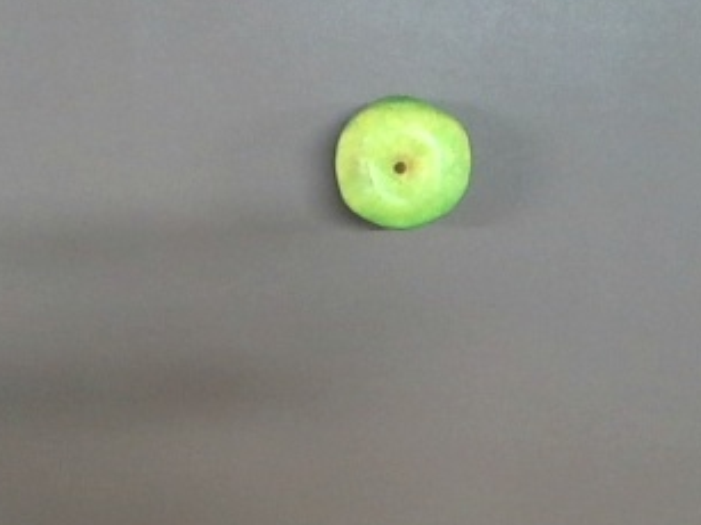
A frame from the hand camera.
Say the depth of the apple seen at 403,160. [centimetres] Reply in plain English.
It's about 51.0 cm away.
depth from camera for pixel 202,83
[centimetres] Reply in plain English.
That's 56.0 cm.
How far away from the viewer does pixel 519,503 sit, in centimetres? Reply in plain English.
It's roughly 61.5 cm from the lens.
